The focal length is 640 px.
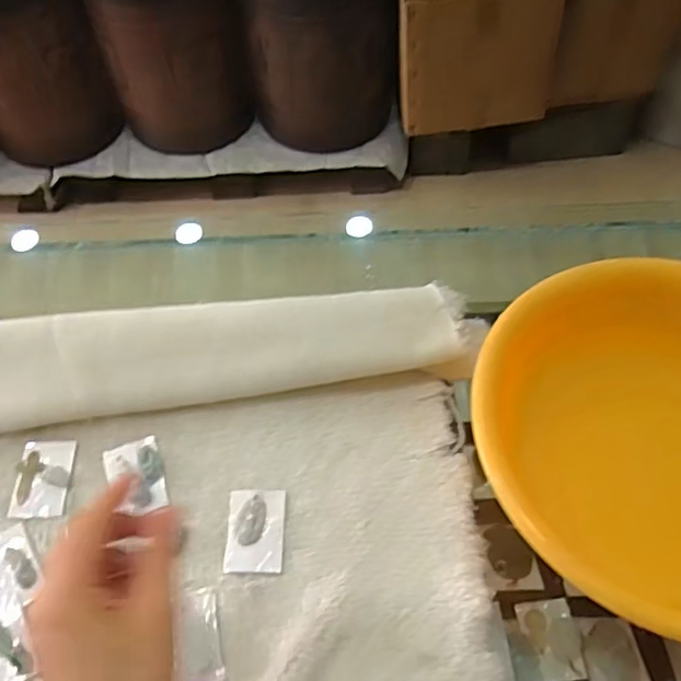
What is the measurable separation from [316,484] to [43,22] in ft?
4.979

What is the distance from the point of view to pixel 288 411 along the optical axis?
54.5cm

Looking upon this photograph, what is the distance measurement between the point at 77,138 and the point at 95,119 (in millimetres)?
76

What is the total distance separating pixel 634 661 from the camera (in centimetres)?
50.9

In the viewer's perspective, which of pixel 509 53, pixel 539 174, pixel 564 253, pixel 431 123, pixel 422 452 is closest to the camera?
pixel 422 452

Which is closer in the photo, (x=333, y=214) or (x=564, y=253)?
(x=564, y=253)

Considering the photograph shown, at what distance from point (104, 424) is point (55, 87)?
1.432 meters

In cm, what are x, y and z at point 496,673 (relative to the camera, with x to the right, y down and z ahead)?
(10.5, 22.5, 43.3)

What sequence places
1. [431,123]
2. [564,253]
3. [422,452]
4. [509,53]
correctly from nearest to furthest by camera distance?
1. [422,452]
2. [564,253]
3. [509,53]
4. [431,123]

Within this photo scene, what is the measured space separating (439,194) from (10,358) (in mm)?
1564

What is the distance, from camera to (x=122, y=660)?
302 millimetres

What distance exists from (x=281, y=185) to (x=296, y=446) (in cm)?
145.5

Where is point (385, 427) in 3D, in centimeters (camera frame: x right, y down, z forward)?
(3.8, 7.3, 53.8)

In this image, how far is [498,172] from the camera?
1.902 meters

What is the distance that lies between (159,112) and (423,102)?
69.6cm

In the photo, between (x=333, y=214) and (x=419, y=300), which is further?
(x=333, y=214)

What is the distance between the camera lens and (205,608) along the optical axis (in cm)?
46.4

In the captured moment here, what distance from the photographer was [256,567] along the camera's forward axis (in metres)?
0.477

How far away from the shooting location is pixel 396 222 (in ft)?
6.448

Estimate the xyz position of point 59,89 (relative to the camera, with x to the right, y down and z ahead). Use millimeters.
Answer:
(-730, -653, 1669)

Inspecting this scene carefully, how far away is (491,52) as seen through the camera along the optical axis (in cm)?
149.5

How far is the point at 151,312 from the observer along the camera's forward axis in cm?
55.1
